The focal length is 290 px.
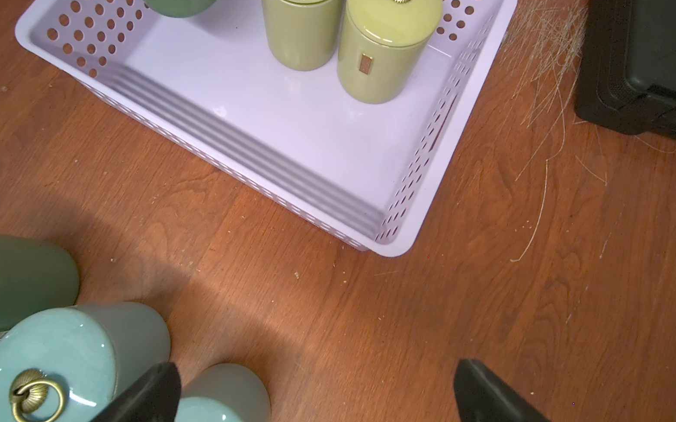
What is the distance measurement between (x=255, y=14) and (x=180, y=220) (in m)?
0.226

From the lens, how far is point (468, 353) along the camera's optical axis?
0.899ft

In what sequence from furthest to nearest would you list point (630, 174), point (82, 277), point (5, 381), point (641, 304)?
point (630, 174)
point (641, 304)
point (82, 277)
point (5, 381)

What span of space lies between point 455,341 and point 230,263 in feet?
0.720

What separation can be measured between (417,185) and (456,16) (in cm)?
18.8

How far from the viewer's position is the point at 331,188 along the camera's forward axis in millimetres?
290

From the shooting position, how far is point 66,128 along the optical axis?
272 millimetres

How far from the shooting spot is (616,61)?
299mm

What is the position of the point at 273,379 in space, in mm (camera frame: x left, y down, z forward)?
(57, 138, 250)

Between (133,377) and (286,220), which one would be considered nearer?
(133,377)

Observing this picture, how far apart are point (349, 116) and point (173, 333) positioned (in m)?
0.256

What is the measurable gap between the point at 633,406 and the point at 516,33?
14.69 inches

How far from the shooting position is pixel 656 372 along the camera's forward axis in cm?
29.0

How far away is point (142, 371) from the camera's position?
0.199 meters

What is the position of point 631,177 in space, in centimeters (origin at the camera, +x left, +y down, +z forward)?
(-31.3, -3.3, 33.3)

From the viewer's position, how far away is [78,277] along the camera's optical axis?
0.812 feet

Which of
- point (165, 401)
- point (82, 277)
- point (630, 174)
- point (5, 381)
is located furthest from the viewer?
point (630, 174)

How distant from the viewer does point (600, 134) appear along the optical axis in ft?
1.113

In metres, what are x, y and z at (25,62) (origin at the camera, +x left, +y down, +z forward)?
(0.320, -0.142, 0.279)

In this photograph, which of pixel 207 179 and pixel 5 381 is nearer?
pixel 5 381

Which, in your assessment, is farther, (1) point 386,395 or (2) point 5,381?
(1) point 386,395

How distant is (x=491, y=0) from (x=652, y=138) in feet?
0.799

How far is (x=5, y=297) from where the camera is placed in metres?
0.180
